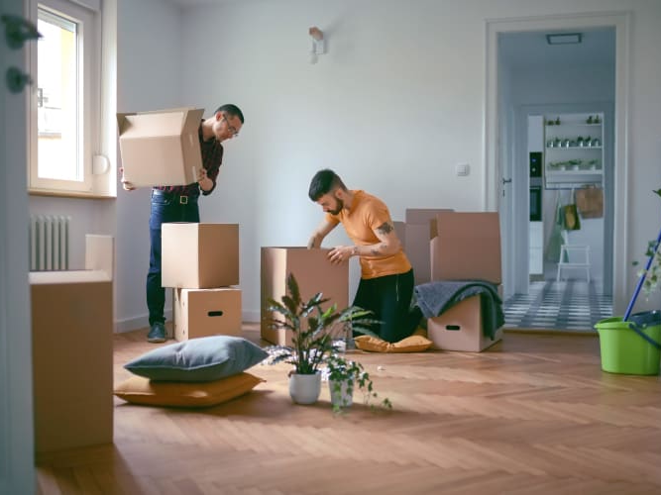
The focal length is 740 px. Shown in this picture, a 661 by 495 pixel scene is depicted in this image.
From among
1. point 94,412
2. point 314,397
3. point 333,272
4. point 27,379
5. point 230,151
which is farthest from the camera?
point 230,151

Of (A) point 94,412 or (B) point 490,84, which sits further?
(B) point 490,84

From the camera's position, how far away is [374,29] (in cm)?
502

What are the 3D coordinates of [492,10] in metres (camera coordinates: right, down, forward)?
(1.05, -1.54, 4.78)

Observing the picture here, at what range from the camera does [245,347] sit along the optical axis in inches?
111

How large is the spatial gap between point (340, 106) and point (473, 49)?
0.96m

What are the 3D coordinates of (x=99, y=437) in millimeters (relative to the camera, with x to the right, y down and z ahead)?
(-685, 563, 2196)

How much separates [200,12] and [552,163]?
6.18 m

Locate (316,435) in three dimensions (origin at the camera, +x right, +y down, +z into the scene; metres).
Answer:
(-0.04, 0.59, 2.33)

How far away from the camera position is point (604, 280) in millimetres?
7896

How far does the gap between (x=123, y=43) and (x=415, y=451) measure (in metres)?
3.50

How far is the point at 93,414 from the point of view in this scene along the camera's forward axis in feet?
7.15

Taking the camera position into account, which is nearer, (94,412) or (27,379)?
(27,379)

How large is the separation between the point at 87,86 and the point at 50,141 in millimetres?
478

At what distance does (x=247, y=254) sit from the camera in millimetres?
5326

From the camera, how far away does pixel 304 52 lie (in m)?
5.19

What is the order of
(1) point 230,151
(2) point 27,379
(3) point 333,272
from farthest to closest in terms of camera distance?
(1) point 230,151
(3) point 333,272
(2) point 27,379

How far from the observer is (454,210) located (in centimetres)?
486

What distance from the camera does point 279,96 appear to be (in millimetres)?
5242

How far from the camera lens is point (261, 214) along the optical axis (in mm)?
5290

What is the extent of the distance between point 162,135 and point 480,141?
2.13 metres

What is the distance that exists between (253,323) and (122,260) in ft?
3.38

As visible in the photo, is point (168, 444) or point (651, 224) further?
point (651, 224)
